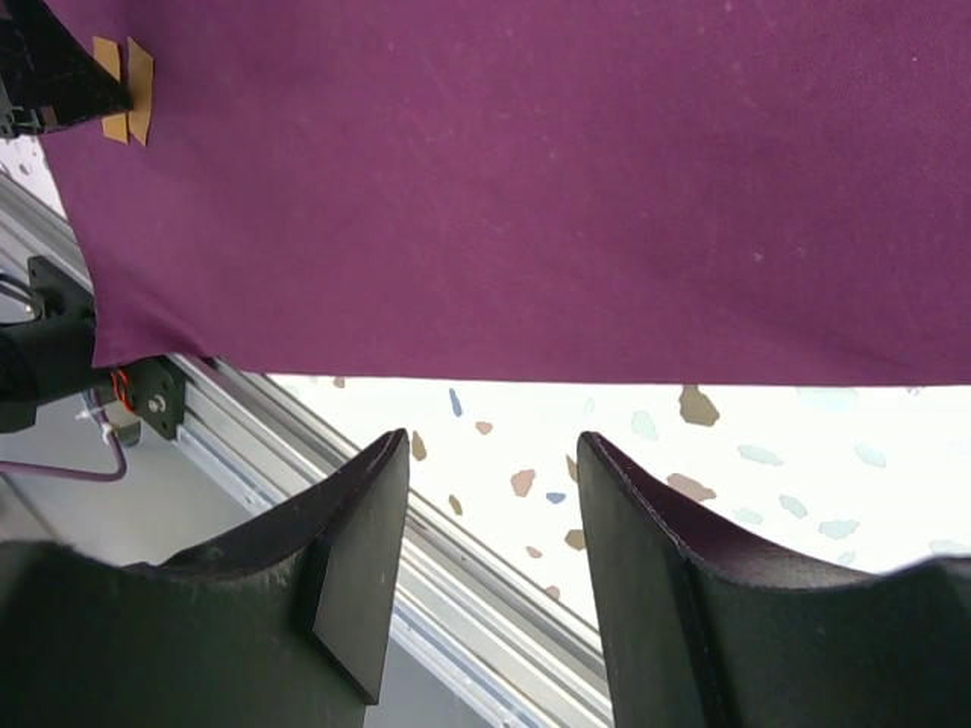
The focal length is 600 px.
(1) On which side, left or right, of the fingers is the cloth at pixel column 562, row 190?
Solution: Right.
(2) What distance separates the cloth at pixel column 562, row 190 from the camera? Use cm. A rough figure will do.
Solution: 24 cm.
